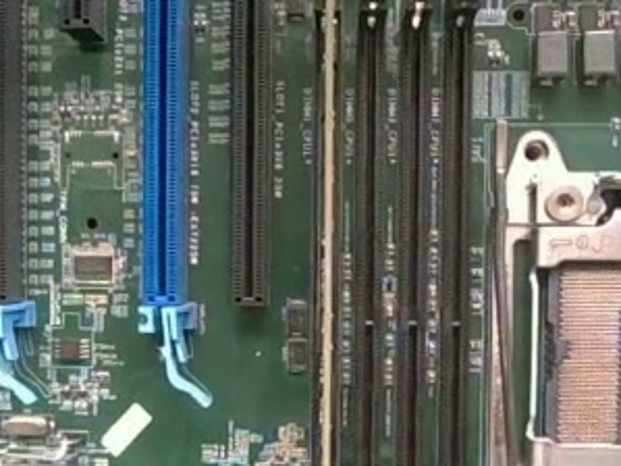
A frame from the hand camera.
- What is the depth value of the ram at (329, 271) (centimetres)? Format: JSON
- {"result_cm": 19.6}
- How far back from the lens is the green motherboard at (90, 396) (centimetres)? Format: JSON
- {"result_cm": 19.8}
- In this image, is the spot at (532, 127) over 9.1 centimetres away from the camera? Format: JSON
- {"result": true}
- Camera distance of the spot at (200, 265) (centimetres)? Format: JSON
- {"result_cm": 19.9}
- What's the range from the camera to the spot at (266, 23) (centimetres)? Format: JSON
- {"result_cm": 19.3}
- Depth reading at the spot at (77, 283) (centimetres)? Format: JSON
- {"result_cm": 20.0}
- Give me the range from the camera to the spot at (152, 163). Answer in centimetres. Format: JSON
- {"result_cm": 19.2}
- Give the depth of the spot at (133, 121) relative to the camera. Answer in centimetres. Format: JSON
- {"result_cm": 20.1}
